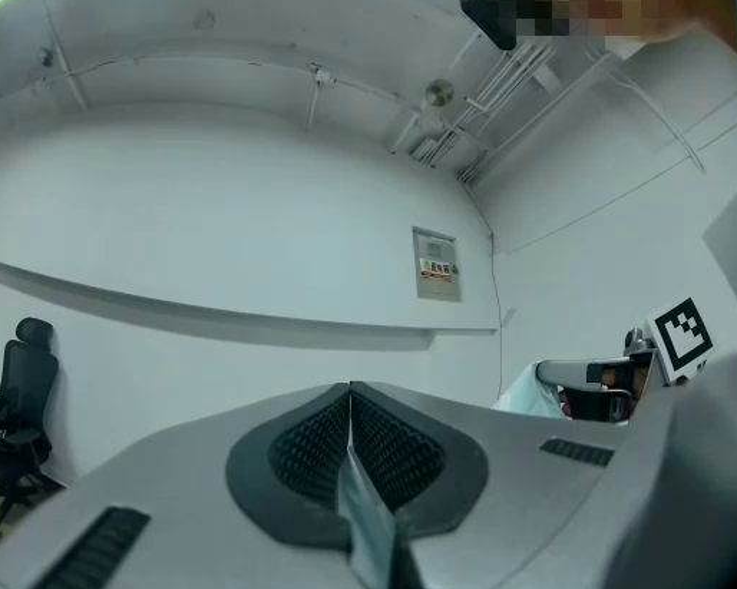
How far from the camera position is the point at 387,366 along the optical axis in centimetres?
137.9

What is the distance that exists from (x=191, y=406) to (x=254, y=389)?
35.7cm

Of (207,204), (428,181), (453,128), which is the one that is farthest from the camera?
(428,181)

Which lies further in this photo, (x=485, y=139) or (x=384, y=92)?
(x=485, y=139)

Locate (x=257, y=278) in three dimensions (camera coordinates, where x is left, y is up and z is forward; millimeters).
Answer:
(564, 77, 1010)

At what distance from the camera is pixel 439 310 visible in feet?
4.800

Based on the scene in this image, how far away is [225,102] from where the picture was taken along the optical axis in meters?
1.110

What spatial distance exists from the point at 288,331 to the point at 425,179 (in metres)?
1.677

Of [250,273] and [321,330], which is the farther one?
[321,330]

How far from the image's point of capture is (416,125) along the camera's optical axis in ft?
4.921

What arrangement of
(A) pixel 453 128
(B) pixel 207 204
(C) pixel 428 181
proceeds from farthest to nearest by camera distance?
1. (C) pixel 428 181
2. (A) pixel 453 128
3. (B) pixel 207 204

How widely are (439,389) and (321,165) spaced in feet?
5.739

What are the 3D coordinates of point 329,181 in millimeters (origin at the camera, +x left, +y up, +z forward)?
(256, 769, 1333)

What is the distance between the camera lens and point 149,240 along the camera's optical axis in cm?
78.7

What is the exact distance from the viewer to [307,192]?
1246 mm

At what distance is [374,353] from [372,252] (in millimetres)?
636

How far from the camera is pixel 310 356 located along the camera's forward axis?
1.190m

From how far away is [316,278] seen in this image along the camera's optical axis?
1.146 meters

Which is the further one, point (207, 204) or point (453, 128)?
point (453, 128)

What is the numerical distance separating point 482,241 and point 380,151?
122.2cm

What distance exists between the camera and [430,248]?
5.310 feet

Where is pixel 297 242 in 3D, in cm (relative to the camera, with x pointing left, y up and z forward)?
(39.6, 29.0, 114.6)

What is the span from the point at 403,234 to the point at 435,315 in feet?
1.974
